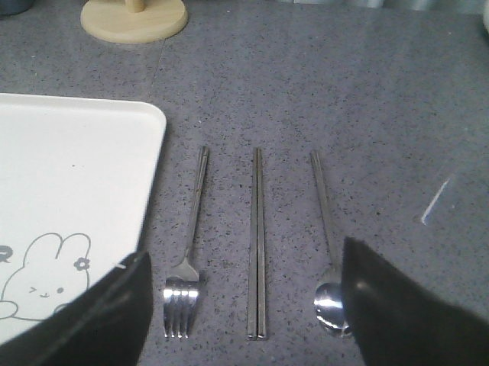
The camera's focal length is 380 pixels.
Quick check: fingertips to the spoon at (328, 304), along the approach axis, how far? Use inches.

about 5.2 in

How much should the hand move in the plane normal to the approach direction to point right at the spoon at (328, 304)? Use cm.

right 6.1 cm; down 11.9 cm

